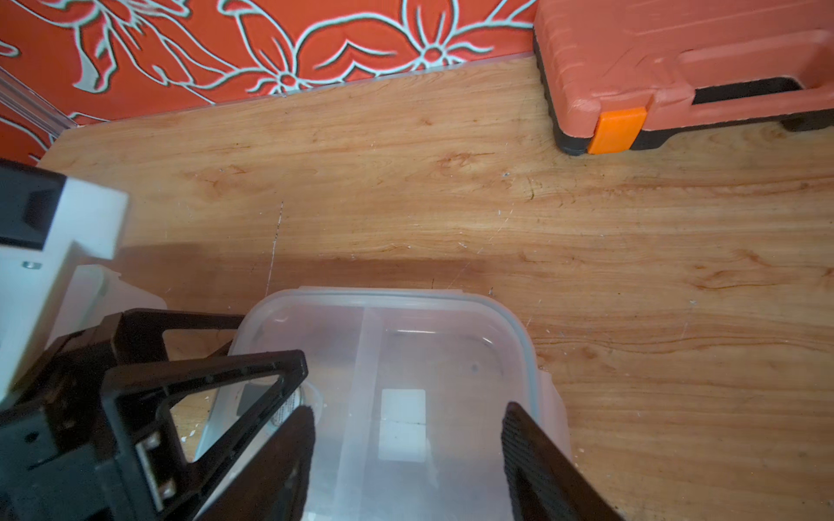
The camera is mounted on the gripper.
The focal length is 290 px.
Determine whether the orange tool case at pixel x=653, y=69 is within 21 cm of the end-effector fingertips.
No
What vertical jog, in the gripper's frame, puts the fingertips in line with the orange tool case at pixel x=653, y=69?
10.8 cm up
